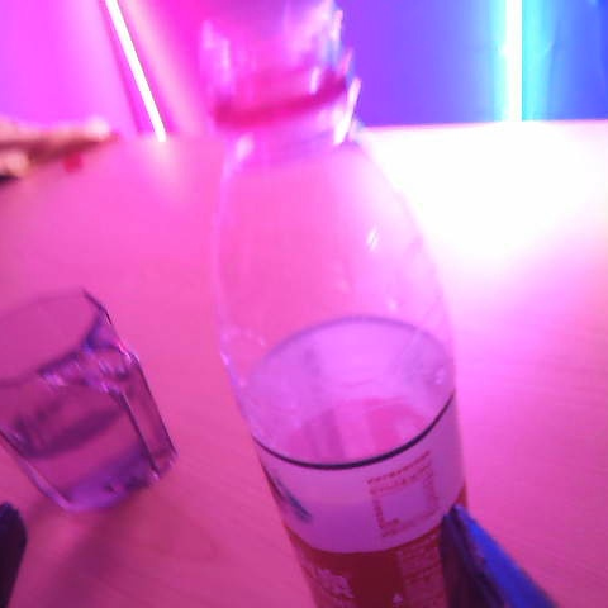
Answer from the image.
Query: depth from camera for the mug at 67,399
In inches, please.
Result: Roughly 10.9 in
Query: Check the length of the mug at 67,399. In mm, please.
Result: Roughly 124 mm
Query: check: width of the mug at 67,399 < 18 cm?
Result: Yes
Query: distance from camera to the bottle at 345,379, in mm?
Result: Roughly 148 mm
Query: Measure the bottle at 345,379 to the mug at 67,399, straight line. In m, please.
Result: Roughly 0.179 m
